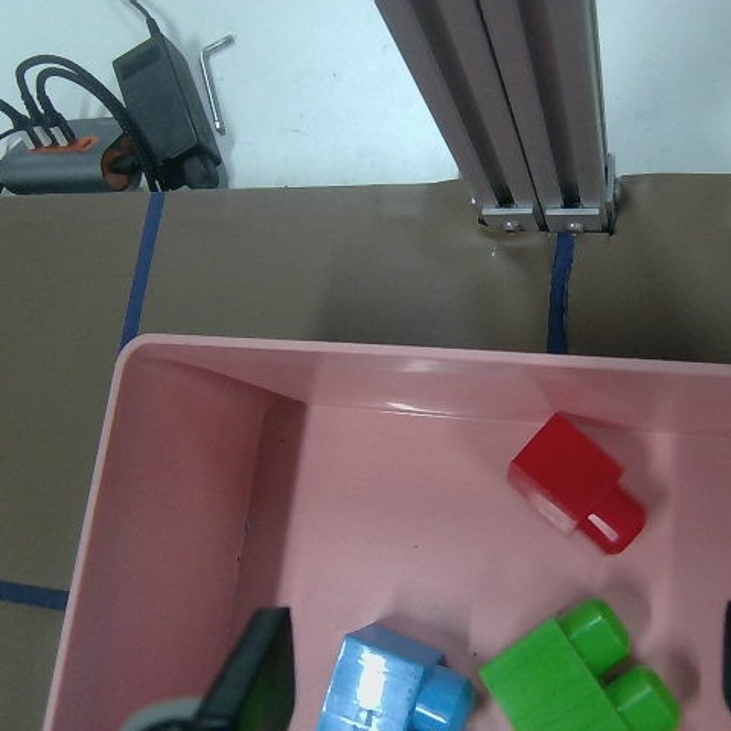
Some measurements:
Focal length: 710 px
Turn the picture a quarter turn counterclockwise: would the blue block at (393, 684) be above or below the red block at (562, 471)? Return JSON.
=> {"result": "below"}
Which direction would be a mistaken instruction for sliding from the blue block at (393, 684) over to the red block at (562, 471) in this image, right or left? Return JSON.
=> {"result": "left"}
